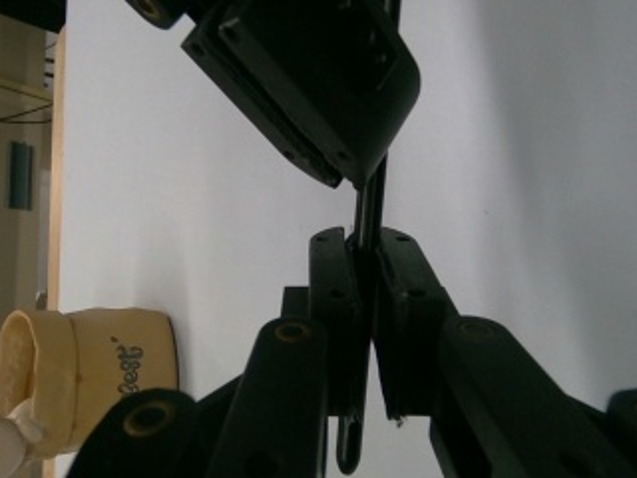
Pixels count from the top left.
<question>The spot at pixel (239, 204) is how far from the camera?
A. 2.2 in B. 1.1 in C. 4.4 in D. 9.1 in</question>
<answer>D</answer>
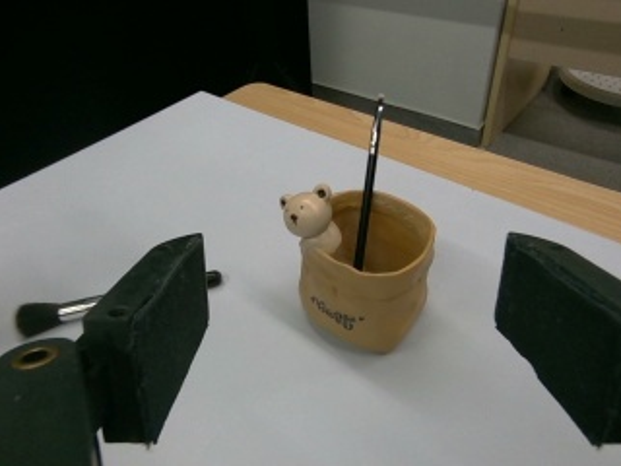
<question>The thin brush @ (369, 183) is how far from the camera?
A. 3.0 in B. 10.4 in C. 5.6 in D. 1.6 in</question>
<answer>B</answer>
